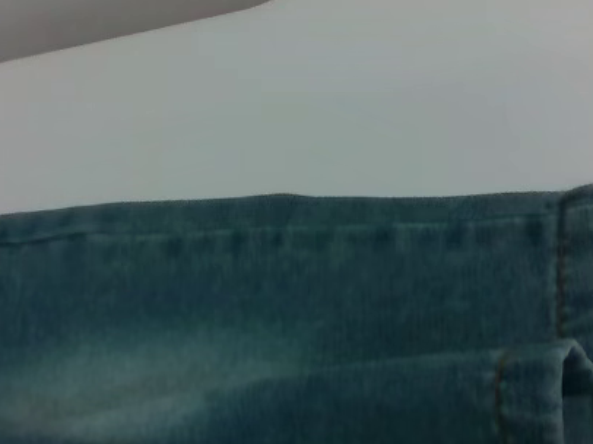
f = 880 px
Prompt: Estimate the distance between the camera and the surface at <89, 140>. Answer in a sentence.
Response: The surface at <89, 140> sits about 44.9 centimeters away.

Prompt: Need depth of the surface at <327, 32> from the camera. Tell me briefly.
Response: About 42.8 centimeters.

Prompt: Estimate how far the surface at <319, 32> lies from the surface at <126, 44> in the physical scene. Tell me briefly.
Response: approx 11.8 centimeters

